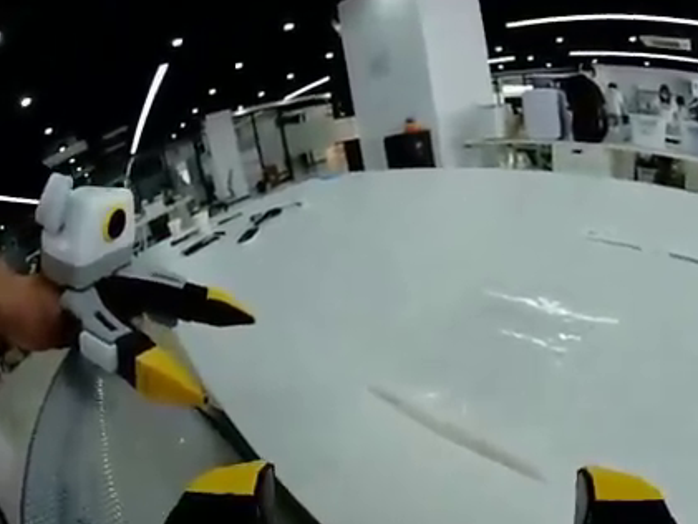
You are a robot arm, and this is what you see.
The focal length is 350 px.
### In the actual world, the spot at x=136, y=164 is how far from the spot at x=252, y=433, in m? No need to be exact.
It's about 6.52 meters.

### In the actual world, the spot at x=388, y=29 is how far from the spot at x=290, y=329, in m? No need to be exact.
It's about 3.17 meters.

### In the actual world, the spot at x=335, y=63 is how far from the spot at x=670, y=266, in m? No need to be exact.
It's about 4.04 meters.

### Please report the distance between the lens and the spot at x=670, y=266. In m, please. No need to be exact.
I'd estimate 0.35 meters.

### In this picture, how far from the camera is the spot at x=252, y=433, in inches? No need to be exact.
The depth is 11 inches.

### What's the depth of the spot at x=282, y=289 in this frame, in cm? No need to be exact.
58 centimeters from the camera.

